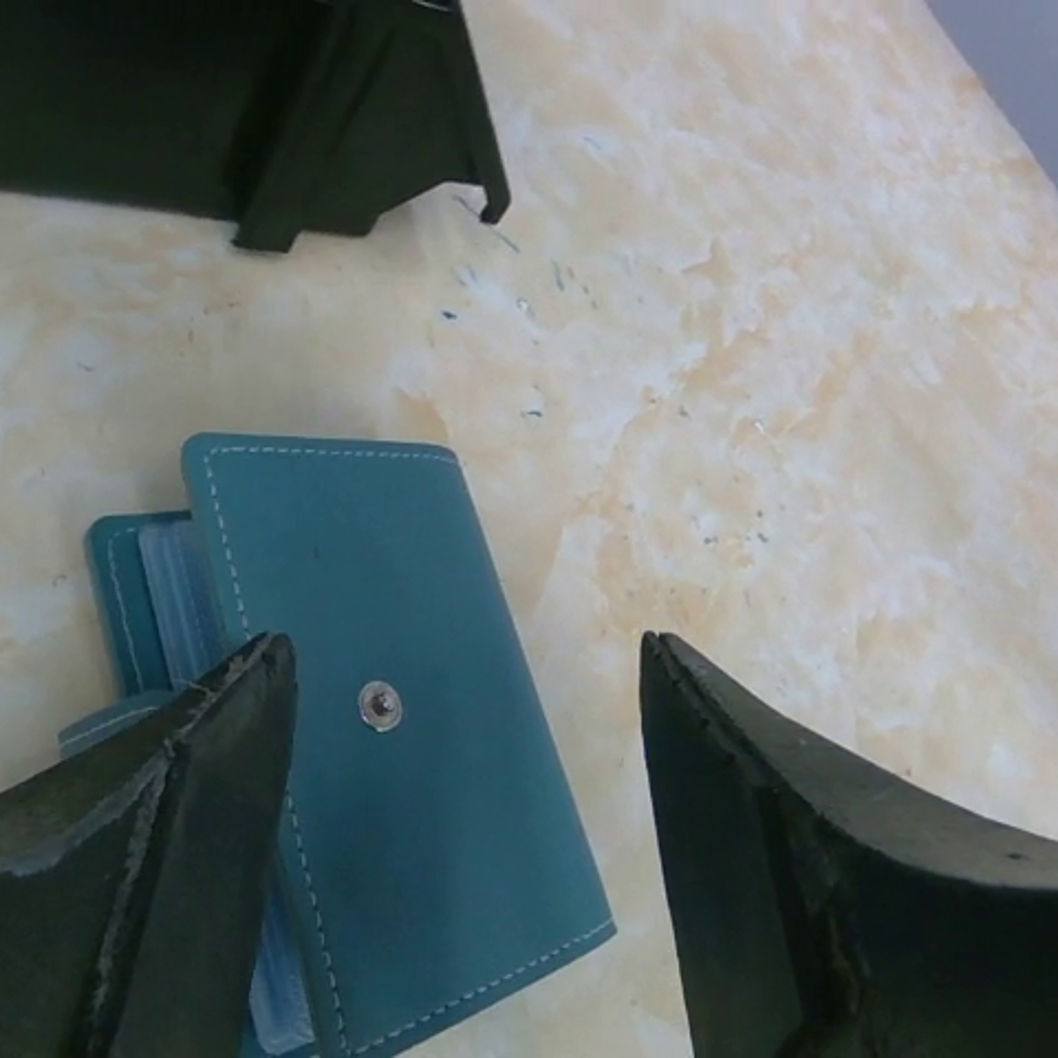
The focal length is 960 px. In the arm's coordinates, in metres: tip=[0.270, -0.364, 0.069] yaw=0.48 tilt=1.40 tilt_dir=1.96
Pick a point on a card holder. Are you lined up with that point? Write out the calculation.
Card holder: at (417, 750)
Spot straight below the gripper: (404, 696)
Error right in the image ≈ 0.003 m
Error up in the image ≈ -0.009 m
Image right, in the arm's axes = (cos(yaw), sin(yaw)) = (cos(0.48), sin(0.48)) = (0.887, 0.462)
Image up, in the arm's axes = (-sin(yaw), cos(yaw)) = (-0.462, 0.887)
Move = error right * image right + error up * image up = 0.003 * (0.887, 0.462) + (-0.009) * (-0.462, 0.887) = (0.007, -0.007) m
Target = tip + move = (0.270, -0.364) + (0.007, -0.007) = (0.277, -0.371) m
Distance to move = sqrt(0.007^2 + (-0.007)^2) = 0.010 m
Lined up (within 0.02 m)? 0.010 < 0.02, so yes
